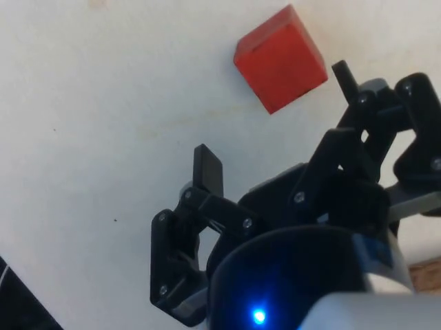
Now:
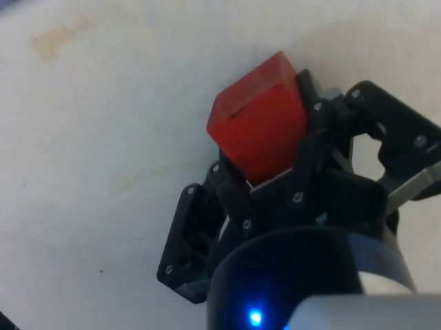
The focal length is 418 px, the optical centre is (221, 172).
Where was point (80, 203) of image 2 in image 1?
[106, 150]
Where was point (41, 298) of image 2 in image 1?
[52, 247]
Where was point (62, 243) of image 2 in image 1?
[82, 189]
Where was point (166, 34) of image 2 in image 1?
out of view
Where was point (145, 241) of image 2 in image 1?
[161, 189]
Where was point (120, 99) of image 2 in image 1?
[157, 49]
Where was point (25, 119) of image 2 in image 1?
[65, 65]
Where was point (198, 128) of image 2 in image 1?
[224, 80]
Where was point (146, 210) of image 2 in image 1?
[166, 158]
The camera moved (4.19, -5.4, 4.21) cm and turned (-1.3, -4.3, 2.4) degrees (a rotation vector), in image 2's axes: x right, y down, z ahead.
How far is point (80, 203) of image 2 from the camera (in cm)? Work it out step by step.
Match in image 1: (106, 150)
Lens distortion: small
Corrected for the turn = (106, 150) rotated by (1.3, 4.3, -2.4) degrees = (138, 145)
Disparity in x = 138 − 80 = 58 px
Pixels from centre = 138 − 221 = -83 px
Depth = (focal length × move right − pixels from centre × move ahead) ÷ disparity = (418 × 4.19 − (-83) × 4.21) ÷ 58 = (1751.42 − (-349.43)) ÷ 58 = 2100.85 ÷ 58 = 36.2 cm
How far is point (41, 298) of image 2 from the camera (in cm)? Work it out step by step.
Match in image 1: (52, 247)
Lens distortion: small
Corrected for the turn = (52, 247) rotated by (1.3, 4.3, -2.4) degrees = (91, 242)
Disparity in y = 242 − 298 = -56 px
Pixels from centre = 242 − 172 = 70 px
Depth = (focal length × move down − pixels from centre × move ahead) ÷ disparity = (418 × (-5.4) − 70 × 4.21) ÷ (-56) = (-2257.2 − 294.7) ÷ (-56) = -2551.9 ÷ (-56) = 45.6 cm
